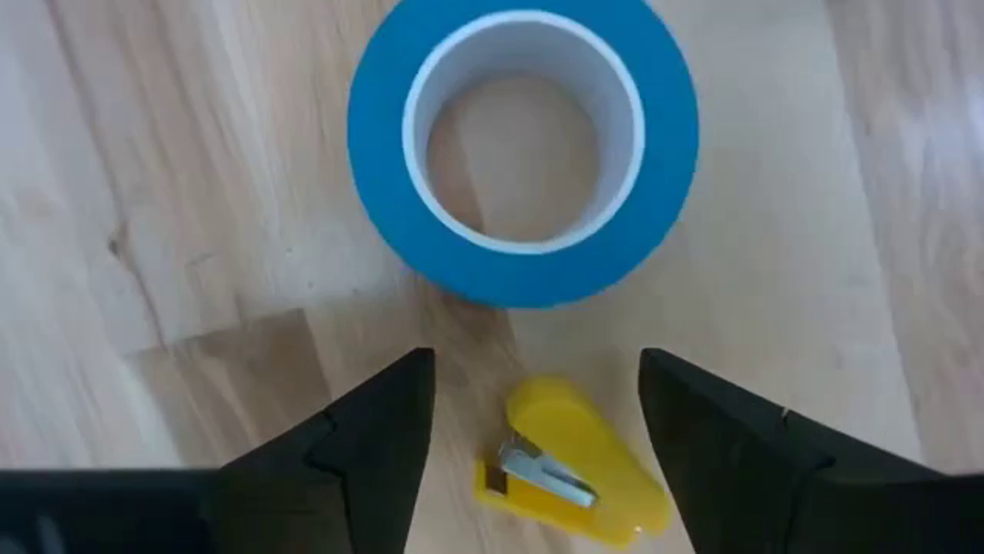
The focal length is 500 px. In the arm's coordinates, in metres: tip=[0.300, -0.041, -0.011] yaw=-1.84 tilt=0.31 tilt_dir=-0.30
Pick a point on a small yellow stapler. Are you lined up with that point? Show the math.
Small yellow stapler: at (569, 468)
Where the gripper would land: (541, 368)
Gap right in the picture ~ 0.005 m
Gap up in the picture ~ -0.019 m
Picture right, in the arm's axes = (cos(yaw), sin(yaw)) = (cos(-1.84), sin(-1.84)) = (-0.266, -0.964)
Picture up, in the arm's axes = (-sin(yaw), cos(yaw)) = (0.964, -0.266)
Move = gap right * picture right + gap up * picture up = 0.005 * (-0.266, -0.964) + (-0.019) * (0.964, -0.266) = (-0.020, 0.000) m
Goal = tip + move = (0.300, -0.041) + (-0.020, 0.000) = (0.280, -0.041) m
Length of the move = sqrt((-0.020)**2 + 0.000**2) = 0.02000 m
Lined up (within 0.02 m)? 0.02000 >= 0.02, so no
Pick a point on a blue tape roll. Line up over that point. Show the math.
Blue tape roll: at (523, 146)
Where the gripper would land: (541, 368)
Gap right in the picture ~ -0.004 m
Gap up in the picture ~ 0.048 m
Picture right, in the arm's axes = (cos(yaw), sin(yaw)) = (cos(-1.84), sin(-1.84)) = (-0.266, -0.964)
Picture up, in the arm's axes = (-sin(yaw), cos(yaw)) = (0.964, -0.266)
Move = gap right * picture right + gap up * picture up = -0.004 * (-0.266, -0.964) + 0.048 * (0.964, -0.266) = (0.047, -0.009) m
Goal = tip + move = (0.300, -0.041) + (0.047, -0.009) = (0.347, -0.050) m
Length of the move = sqrt(0.047**2 + (-0.009)**2) = 0.048 m
Lined up already (within 0.02 m)? 0.048 >= 0.02, so no
